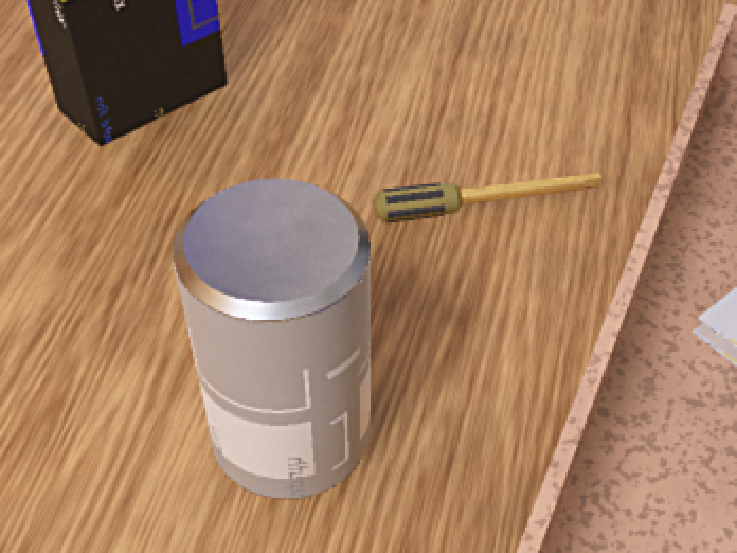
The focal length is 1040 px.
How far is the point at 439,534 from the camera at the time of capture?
417 millimetres

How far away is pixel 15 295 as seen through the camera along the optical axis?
1.647 ft

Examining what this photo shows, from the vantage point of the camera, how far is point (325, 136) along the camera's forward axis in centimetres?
57.9

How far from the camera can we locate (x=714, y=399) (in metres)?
0.46

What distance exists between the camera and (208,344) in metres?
0.36

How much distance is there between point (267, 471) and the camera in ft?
1.34

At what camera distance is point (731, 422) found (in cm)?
44.9

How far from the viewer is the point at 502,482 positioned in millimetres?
433

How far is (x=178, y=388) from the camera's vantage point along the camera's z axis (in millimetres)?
466

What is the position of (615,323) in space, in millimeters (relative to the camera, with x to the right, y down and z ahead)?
(95, 18, 395)
